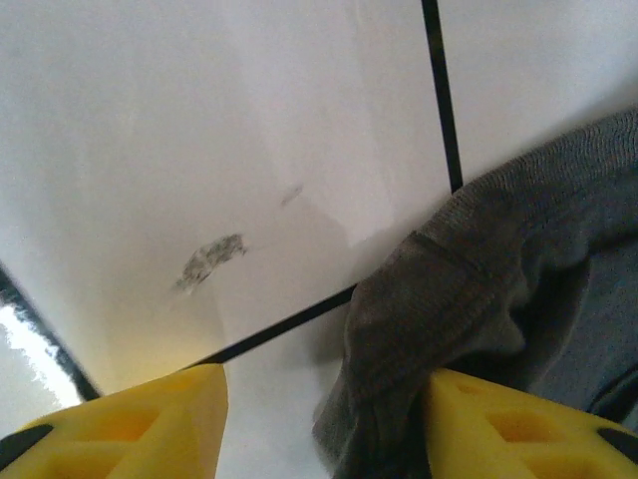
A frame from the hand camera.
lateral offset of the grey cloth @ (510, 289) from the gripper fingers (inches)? 1.9 in right
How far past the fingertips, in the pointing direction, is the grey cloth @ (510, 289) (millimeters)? 14 mm
